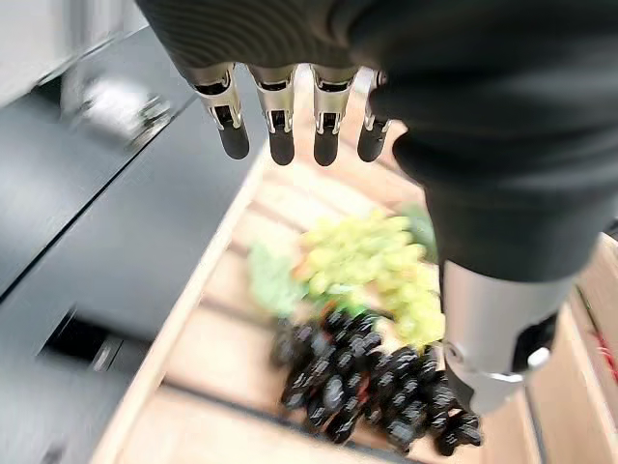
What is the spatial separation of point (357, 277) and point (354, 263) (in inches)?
0.68

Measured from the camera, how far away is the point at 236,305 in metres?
0.27

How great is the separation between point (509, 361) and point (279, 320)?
0.22 meters

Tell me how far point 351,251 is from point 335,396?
164 millimetres

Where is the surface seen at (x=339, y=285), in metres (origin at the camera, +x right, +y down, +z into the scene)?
(0.026, 0.040, 0.323)

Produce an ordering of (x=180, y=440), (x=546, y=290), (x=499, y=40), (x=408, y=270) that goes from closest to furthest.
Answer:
1. (x=499, y=40)
2. (x=546, y=290)
3. (x=180, y=440)
4. (x=408, y=270)

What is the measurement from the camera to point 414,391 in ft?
0.85

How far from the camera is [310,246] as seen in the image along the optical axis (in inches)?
13.57

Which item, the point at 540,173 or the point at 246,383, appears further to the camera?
the point at 246,383

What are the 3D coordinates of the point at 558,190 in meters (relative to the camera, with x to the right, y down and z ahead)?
(0.040, -0.009, 0.050)

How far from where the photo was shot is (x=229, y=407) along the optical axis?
228mm

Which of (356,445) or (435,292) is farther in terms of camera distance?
(435,292)

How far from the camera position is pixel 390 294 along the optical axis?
36.0 cm

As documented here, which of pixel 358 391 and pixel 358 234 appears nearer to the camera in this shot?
pixel 358 391

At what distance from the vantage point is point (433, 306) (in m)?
0.35

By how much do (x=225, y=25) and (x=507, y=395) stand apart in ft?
0.39

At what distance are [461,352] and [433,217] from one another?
3.9 cm

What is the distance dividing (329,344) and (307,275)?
0.276ft

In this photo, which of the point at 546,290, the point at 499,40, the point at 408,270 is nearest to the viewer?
the point at 499,40

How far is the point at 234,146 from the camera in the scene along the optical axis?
0.16m

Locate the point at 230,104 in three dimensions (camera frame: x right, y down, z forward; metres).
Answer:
(-0.036, -0.062, 0.131)

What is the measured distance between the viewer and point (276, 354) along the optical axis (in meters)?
0.26

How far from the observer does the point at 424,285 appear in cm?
36.3
